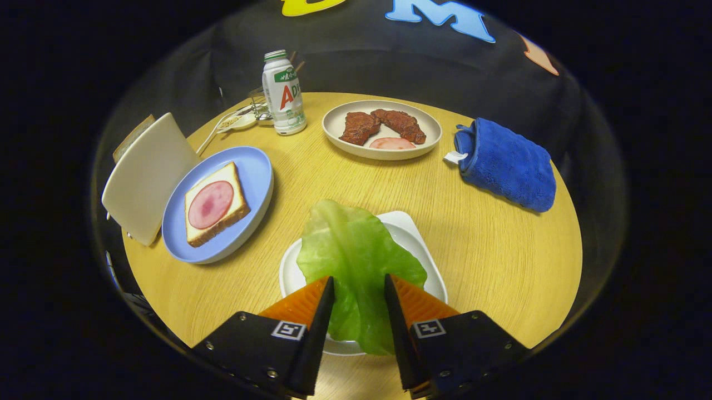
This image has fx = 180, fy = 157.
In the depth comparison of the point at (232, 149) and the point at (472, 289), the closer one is the point at (472, 289).
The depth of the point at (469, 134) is 25.3 centimetres.
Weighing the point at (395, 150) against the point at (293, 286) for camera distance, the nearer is the point at (293, 286).
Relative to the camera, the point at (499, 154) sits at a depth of 19.6 centimetres.
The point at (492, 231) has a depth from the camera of 18.6 centimetres.
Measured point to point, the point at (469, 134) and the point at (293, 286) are 36.1 centimetres apart.
